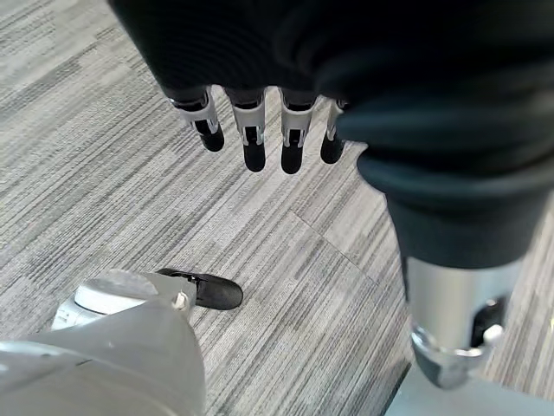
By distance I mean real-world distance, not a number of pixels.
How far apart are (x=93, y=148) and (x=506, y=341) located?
3.480ft

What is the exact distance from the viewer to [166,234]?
54.3 centimetres

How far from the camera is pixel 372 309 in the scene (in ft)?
2.00

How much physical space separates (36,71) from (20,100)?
0.232 ft

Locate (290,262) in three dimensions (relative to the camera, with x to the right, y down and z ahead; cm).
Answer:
(1.7, 8.4, 58.7)

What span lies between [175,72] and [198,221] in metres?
0.51

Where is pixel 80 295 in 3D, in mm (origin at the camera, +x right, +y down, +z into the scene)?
(-206, 74, 276)

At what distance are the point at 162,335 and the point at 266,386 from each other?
386 mm

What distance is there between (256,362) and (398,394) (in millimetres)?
315

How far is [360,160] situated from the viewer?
71 millimetres

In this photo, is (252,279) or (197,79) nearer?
(197,79)

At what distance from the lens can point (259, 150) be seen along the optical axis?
18.8 cm

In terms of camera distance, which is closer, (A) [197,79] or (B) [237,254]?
(A) [197,79]

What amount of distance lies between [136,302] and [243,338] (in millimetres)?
308

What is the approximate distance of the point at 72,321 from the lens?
0.26 m

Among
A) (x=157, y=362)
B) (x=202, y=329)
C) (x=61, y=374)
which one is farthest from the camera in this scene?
(x=202, y=329)

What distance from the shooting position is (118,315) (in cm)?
22.6

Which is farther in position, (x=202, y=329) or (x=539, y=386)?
(x=539, y=386)

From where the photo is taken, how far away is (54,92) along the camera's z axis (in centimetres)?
55.3

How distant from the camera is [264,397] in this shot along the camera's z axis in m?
0.53

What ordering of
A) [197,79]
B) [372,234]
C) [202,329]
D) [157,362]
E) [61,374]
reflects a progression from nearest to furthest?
[197,79] < [61,374] < [157,362] < [202,329] < [372,234]

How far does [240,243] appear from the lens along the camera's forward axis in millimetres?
570

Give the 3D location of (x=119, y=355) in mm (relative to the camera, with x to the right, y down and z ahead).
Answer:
(-100, 82, 168)
